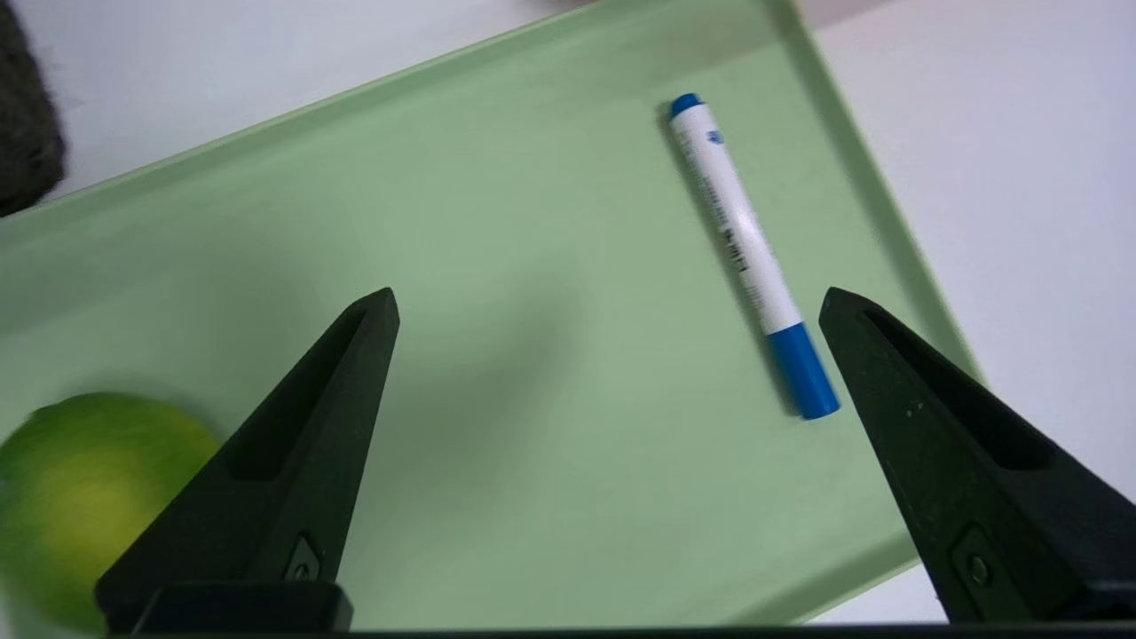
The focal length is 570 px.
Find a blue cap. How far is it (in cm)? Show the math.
Position in the image: (804, 372)
Edge pixels: (785, 329), (824, 416)
Size in pixels = sqrt((824 - 785)**2 + (416 - 329)**2) = 95 px
True size ~ 3.7 cm
Distance from the camera = focal length * true size / size in pixels = 570 * 3.7 / 95 = 22.2 cm
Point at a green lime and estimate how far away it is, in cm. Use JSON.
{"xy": [80, 498], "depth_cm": 16.8}
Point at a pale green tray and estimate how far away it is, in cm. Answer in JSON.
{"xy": [533, 221], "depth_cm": 24.8}
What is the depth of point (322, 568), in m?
0.082
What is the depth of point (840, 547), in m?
0.234
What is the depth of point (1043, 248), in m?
0.258
